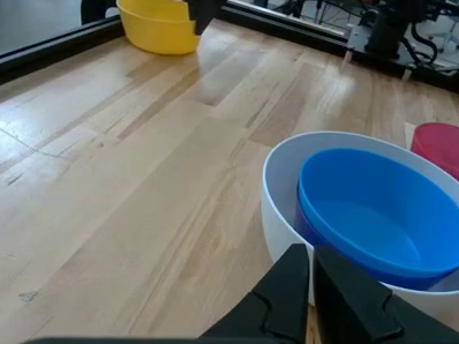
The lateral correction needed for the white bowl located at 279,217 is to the left.
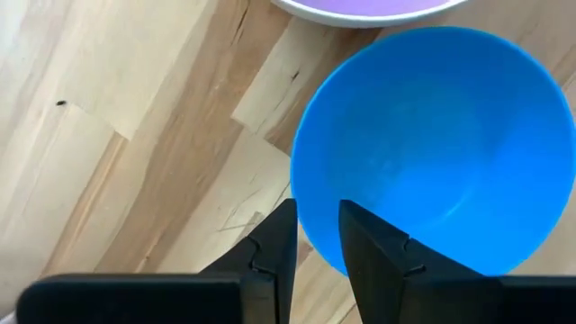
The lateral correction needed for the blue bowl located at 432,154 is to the right.
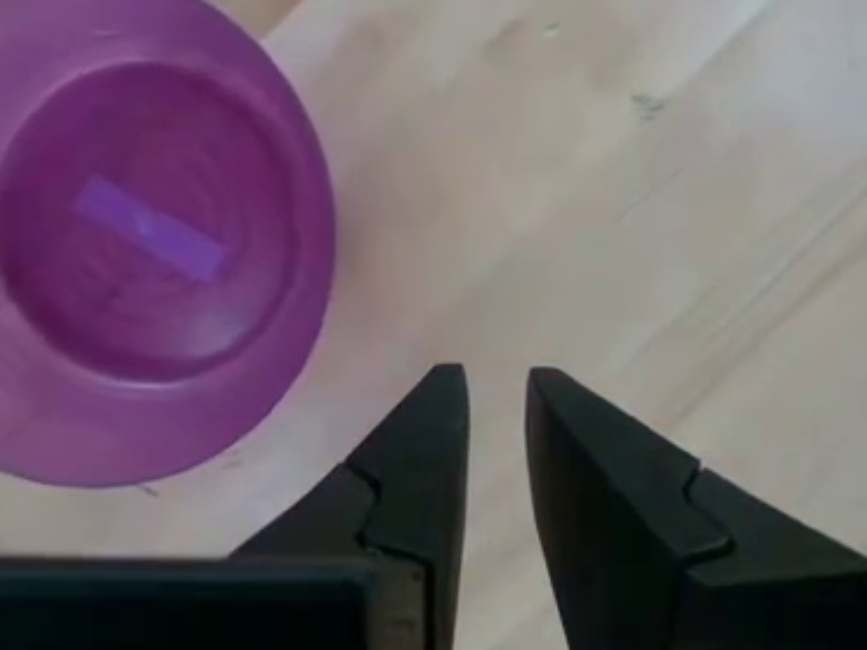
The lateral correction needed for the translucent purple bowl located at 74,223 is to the left.
